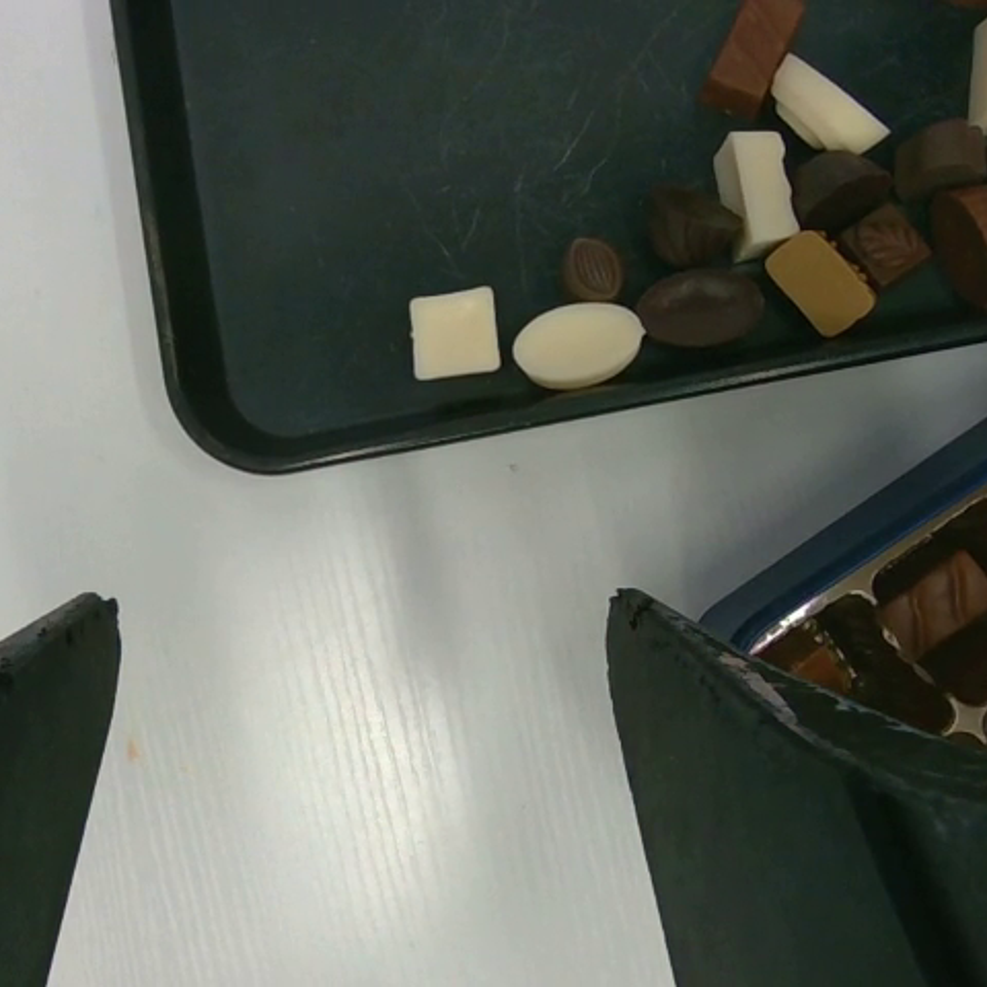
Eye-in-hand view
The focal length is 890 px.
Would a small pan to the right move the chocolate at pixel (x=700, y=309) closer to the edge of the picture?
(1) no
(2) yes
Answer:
1
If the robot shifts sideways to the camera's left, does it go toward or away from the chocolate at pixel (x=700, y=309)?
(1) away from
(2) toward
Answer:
1
